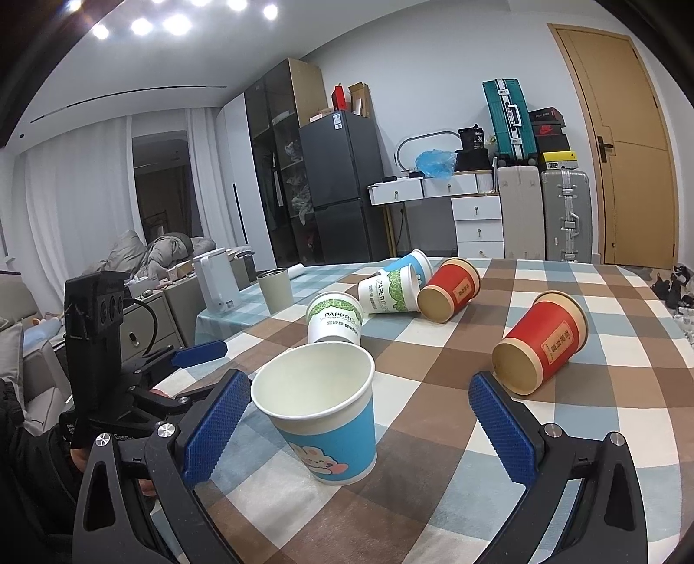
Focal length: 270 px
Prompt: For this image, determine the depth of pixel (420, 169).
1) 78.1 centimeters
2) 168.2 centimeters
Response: 2

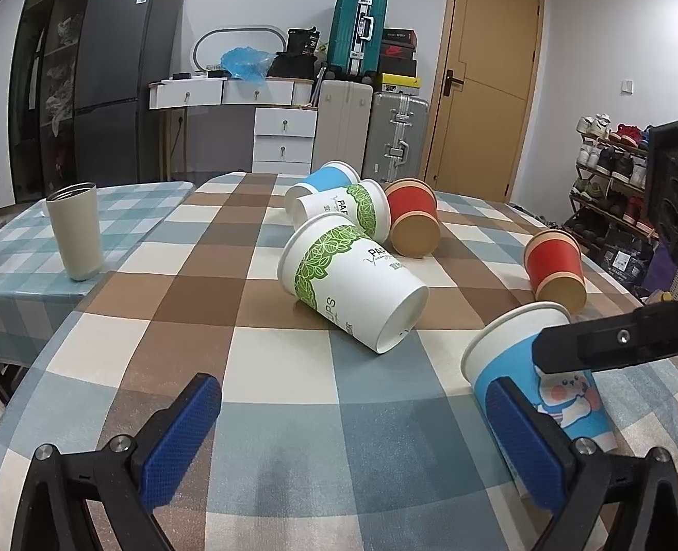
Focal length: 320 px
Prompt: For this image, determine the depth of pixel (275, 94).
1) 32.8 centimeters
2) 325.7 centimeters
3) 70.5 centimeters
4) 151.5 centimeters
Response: 4

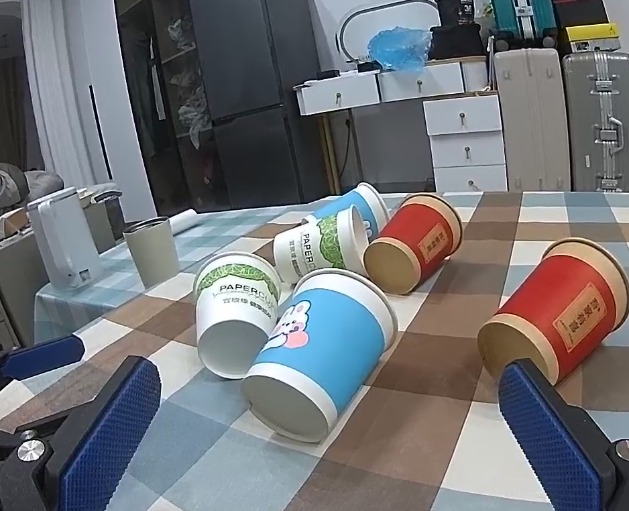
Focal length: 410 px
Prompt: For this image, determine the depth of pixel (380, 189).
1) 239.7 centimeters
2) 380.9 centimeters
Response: 1

